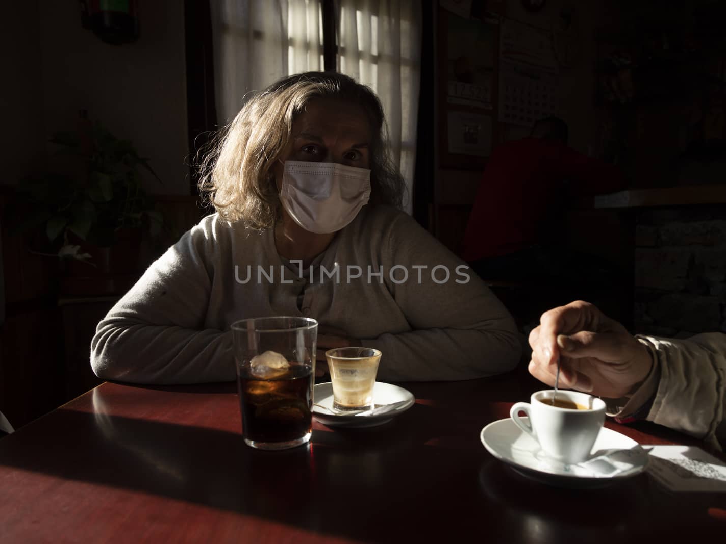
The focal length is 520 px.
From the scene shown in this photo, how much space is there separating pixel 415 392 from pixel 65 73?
254 cm

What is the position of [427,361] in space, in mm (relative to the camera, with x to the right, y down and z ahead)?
(126, 177, 1033)

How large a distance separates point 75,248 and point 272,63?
1501 millimetres

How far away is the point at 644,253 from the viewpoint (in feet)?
8.16

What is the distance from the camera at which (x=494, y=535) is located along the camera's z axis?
0.46m

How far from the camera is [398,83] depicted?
11.1 feet

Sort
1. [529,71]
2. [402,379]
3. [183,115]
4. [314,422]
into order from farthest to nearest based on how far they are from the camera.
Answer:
[529,71], [183,115], [402,379], [314,422]

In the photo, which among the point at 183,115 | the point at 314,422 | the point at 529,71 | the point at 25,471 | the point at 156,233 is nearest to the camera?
the point at 25,471

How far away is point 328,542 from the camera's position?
0.45 meters

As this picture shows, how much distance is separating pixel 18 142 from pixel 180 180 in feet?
2.41

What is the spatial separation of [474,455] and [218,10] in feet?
9.29

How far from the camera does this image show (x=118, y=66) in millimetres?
2604

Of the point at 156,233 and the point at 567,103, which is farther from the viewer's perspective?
the point at 567,103

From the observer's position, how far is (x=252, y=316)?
1223mm

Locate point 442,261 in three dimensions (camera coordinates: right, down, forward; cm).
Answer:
(19, -3, 126)

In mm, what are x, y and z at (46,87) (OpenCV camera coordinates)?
(-1550, -901, 2516)

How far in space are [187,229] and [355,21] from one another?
1.65 metres

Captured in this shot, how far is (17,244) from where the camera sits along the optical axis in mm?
2188

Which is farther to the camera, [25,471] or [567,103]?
[567,103]

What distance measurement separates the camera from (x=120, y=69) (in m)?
2.61

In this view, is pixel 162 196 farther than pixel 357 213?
Yes

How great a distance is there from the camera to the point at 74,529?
468 mm

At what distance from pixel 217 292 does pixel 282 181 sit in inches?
13.0
